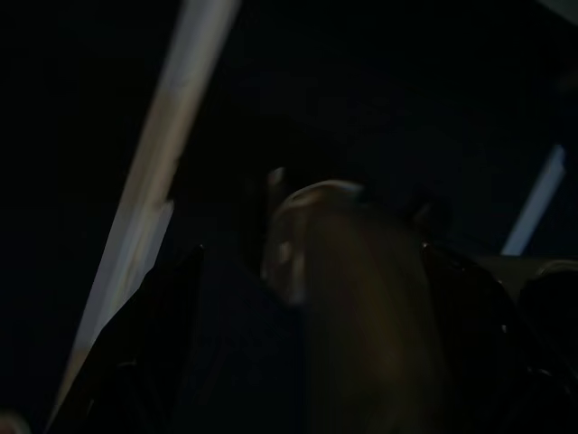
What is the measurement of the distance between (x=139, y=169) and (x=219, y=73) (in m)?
0.200

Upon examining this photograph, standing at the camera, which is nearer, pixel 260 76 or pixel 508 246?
pixel 260 76

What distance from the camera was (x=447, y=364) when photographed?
87 mm

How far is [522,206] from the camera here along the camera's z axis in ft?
2.410

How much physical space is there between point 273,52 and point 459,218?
464mm

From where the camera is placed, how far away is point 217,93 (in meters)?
0.580

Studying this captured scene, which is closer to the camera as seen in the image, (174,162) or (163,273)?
(163,273)

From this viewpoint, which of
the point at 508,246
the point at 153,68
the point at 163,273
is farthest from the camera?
the point at 508,246

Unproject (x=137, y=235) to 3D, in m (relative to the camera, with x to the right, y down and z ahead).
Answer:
(-0.264, 0.032, 0.616)

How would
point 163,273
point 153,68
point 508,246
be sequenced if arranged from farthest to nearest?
point 508,246 → point 153,68 → point 163,273

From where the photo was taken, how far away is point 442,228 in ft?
2.334

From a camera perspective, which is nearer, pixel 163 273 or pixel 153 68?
pixel 163 273

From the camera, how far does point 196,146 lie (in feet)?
1.943

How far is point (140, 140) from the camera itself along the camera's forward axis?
1.889 feet

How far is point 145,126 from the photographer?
0.571 meters

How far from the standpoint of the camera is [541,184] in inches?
28.80

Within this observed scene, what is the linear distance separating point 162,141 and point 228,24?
208 mm

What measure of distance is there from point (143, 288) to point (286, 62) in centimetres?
57.1

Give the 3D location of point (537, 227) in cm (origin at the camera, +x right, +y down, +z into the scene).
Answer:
(50.6, 2.2, 75.2)

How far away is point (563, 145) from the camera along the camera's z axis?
2.368 ft

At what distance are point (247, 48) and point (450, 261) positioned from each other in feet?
1.850

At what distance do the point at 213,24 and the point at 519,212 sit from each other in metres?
0.672

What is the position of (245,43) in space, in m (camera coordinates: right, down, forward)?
(-0.076, -0.271, 0.570)
